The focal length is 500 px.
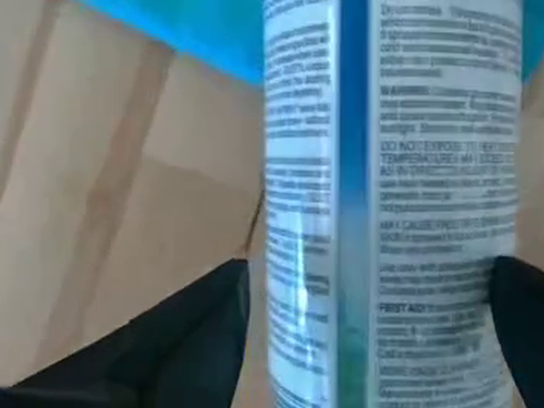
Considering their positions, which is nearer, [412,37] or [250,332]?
[412,37]

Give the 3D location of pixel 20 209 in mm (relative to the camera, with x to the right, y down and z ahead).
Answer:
(-88, 2, 187)

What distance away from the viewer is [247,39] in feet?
0.527

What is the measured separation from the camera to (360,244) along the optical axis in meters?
0.099

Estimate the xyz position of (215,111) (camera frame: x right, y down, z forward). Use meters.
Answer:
(-0.019, -0.031, 0.172)

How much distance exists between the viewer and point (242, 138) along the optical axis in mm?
171

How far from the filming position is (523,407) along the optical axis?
16.2cm

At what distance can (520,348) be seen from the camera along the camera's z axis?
0.288 feet

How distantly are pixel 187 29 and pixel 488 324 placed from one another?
12.6cm

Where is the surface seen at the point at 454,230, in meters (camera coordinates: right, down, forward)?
(0.037, 0.005, 0.098)

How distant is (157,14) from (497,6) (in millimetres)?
109

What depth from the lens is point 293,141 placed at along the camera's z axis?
0.106 meters

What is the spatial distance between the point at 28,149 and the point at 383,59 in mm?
140

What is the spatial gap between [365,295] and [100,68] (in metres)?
0.128

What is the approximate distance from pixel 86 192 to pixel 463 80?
0.445ft

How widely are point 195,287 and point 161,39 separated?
0.106 meters

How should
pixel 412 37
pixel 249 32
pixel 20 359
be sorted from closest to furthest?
1. pixel 412 37
2. pixel 249 32
3. pixel 20 359

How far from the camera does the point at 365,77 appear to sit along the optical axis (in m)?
0.096

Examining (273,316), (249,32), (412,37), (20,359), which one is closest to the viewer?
(412,37)

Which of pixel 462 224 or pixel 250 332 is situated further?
pixel 250 332

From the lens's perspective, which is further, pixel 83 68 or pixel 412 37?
pixel 83 68

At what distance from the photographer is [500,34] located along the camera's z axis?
3.92 inches

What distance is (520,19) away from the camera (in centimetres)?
10.7
